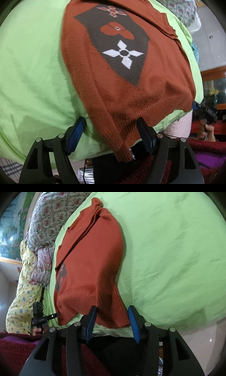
Prompt: 3 centimetres — is the green sheet at <176, 251> closer than that to the camera? Format: JSON
Response: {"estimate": false}

Prompt: how far between point <179, 308> and the green sheet at <176, 251>
(in centimetres) Roughly is fine. Format: JSON
Response: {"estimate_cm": 7}

Prompt: Is it more than 5 centimetres from the camera to point <160, 299>? Format: JSON
Response: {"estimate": true}

Prompt: How far from the camera would you say point <153, 289> is in centimetres? Roughly is fine. Format: JSON
Response: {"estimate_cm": 10}

Prompt: Which one is more in the foreground, point <113, 318> or point <179, 308>? Format: JSON
Response: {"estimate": "point <179, 308>"}

